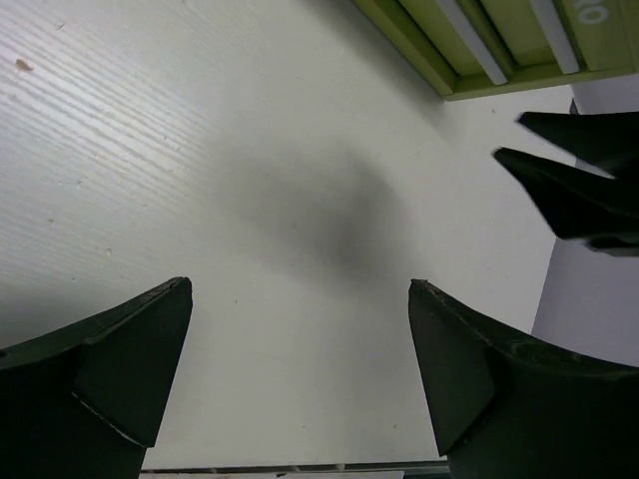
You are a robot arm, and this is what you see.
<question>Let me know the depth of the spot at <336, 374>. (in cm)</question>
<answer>Somewhere near 38.8cm.</answer>
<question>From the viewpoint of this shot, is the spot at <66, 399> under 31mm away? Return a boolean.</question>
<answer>false</answer>
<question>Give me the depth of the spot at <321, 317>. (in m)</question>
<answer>The spot at <321, 317> sits about 0.363m away.</answer>
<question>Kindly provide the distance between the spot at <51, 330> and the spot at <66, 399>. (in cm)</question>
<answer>I'd say 17.6cm.</answer>
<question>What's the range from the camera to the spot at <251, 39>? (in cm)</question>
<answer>The depth is 27.8cm.</answer>
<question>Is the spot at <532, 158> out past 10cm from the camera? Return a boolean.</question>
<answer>true</answer>
